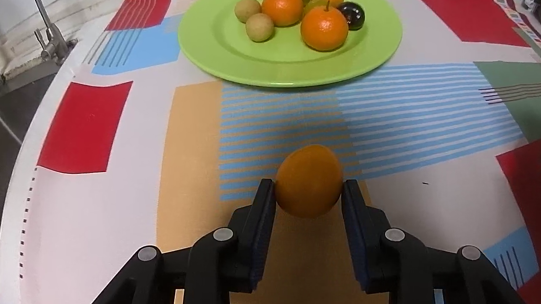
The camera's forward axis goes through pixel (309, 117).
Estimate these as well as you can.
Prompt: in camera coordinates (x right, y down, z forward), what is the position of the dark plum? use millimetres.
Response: (41, -98, 225)

